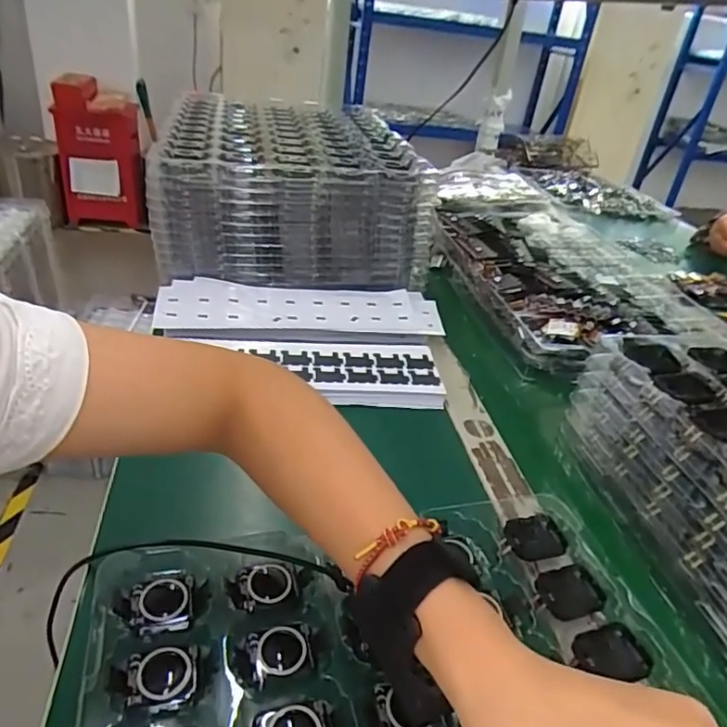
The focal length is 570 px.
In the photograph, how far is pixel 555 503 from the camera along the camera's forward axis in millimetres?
448

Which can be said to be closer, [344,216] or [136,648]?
[136,648]

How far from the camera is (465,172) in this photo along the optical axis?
133.5 centimetres

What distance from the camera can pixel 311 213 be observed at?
675 millimetres

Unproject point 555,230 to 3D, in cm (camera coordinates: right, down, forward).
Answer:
(35.9, -24.8, 106.7)

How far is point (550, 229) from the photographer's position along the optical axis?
3.471 ft

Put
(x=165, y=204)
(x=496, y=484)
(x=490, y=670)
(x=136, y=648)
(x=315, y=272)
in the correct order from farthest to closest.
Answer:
(x=315, y=272) > (x=165, y=204) > (x=496, y=484) > (x=136, y=648) > (x=490, y=670)

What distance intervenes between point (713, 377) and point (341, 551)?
0.37m

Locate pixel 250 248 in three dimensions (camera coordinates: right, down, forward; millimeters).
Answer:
(-137, -140, 695)

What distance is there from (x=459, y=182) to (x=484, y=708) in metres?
1.23

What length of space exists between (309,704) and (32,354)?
22.9 centimetres

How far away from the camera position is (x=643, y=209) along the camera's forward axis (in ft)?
4.32

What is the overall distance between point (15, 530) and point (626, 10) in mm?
2648

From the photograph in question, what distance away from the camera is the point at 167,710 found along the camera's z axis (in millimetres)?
298

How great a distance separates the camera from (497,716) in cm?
20.7

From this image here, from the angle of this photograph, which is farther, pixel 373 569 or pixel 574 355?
pixel 574 355

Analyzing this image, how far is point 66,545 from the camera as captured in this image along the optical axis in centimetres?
128.5

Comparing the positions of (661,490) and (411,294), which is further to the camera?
(411,294)

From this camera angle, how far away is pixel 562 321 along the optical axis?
2.274 ft

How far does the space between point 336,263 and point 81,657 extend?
50.9 centimetres

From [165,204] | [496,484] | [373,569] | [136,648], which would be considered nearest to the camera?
[373,569]

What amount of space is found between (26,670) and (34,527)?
1.152ft

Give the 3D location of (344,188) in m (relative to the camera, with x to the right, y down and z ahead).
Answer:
(-0.023, -0.207, 0.677)
